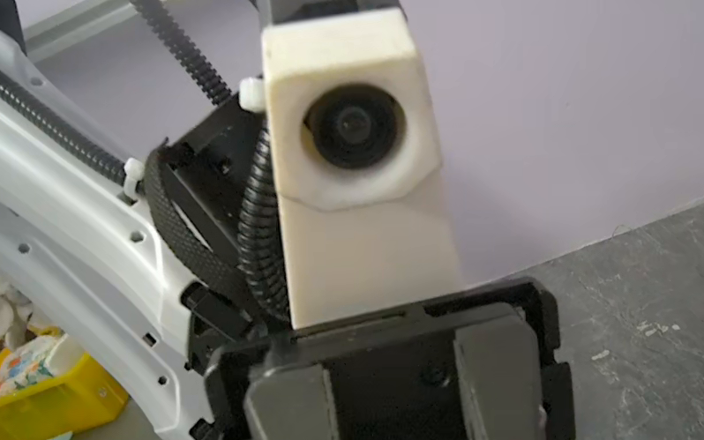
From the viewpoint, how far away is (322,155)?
12.9cm

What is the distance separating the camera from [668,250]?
0.562 metres

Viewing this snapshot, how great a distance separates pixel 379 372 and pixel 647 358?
0.405m

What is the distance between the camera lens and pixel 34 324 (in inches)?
33.19

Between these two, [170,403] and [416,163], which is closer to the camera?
[416,163]

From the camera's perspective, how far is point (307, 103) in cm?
11.9

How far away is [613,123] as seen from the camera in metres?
0.618

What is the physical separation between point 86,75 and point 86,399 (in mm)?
361

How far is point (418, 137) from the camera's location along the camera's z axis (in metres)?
0.126

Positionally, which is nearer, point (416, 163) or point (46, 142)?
point (416, 163)

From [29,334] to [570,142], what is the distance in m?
0.728

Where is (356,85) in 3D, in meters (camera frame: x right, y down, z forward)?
(0.002, -0.024, 0.118)

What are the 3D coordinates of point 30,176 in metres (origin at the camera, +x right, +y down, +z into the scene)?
(-0.159, -0.018, 0.340)

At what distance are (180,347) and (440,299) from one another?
18.2cm

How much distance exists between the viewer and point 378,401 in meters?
0.155

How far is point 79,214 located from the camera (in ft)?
1.092

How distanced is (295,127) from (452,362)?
0.071m

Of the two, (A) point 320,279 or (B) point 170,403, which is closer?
(A) point 320,279

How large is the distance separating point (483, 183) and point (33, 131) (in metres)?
0.437

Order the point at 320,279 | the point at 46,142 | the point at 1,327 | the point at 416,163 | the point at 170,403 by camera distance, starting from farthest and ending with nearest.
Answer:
the point at 1,327 → the point at 170,403 → the point at 46,142 → the point at 320,279 → the point at 416,163

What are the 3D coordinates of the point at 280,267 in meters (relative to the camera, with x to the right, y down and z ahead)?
(-0.020, 0.014, 0.186)

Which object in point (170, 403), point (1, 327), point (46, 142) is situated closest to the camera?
point (46, 142)

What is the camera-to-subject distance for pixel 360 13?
129 mm
